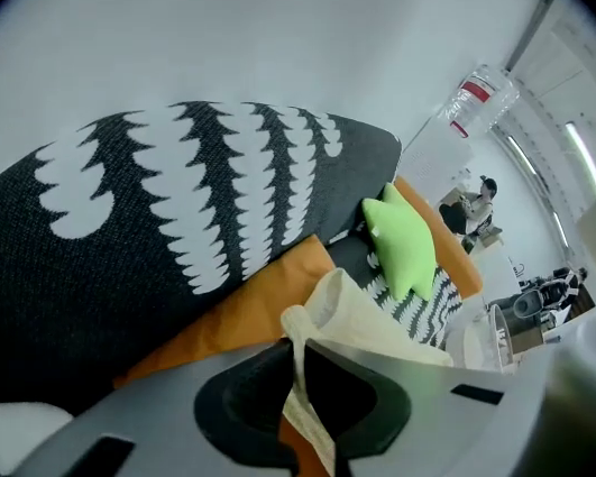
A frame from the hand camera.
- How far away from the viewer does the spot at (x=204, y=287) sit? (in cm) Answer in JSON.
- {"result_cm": 17.6}
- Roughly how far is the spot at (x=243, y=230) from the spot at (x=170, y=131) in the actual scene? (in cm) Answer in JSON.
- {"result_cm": 11.2}
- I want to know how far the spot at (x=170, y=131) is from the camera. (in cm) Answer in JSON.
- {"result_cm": 9.2}
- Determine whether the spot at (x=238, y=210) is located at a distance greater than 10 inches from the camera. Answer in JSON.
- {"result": false}
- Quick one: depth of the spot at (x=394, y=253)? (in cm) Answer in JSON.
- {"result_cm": 41.3}
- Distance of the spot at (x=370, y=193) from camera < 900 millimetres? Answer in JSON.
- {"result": true}
